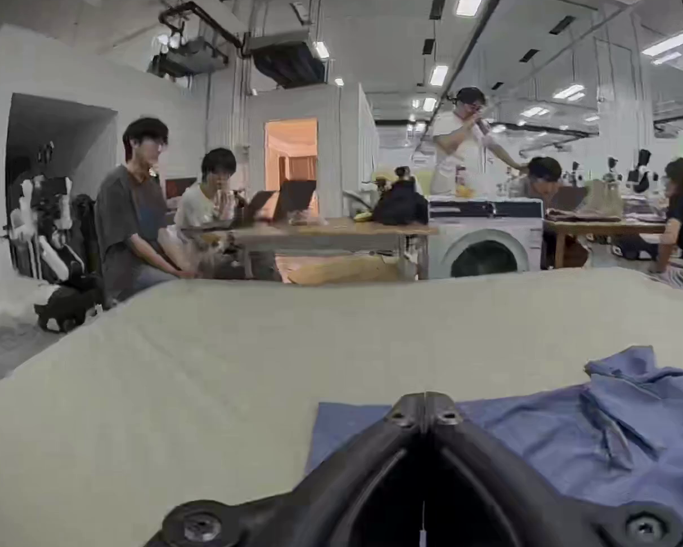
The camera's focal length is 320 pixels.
**is pixel column 237, row 492 behind pixel column 507, row 250 depth-wise**
no

**is pixel column 194, row 331 behind pixel column 363, row 208 depth-wise**
no

**is pixel column 257, row 145 behind pixel column 166, row 443 depth-wise**
yes

